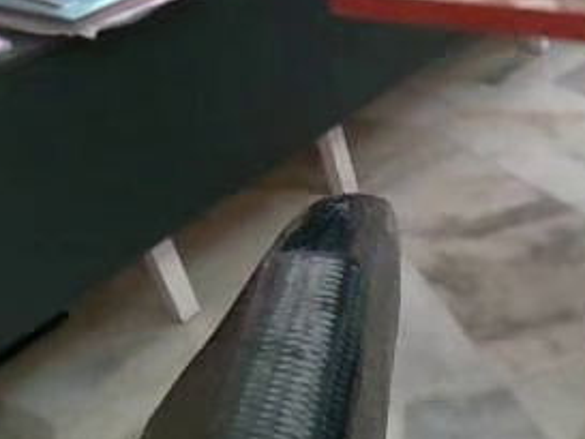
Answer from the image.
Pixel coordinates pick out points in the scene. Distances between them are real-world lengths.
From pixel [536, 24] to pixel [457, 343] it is 35.5 inches.
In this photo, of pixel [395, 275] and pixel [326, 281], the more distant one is pixel [395, 275].
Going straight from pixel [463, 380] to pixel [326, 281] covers 48.4 inches.
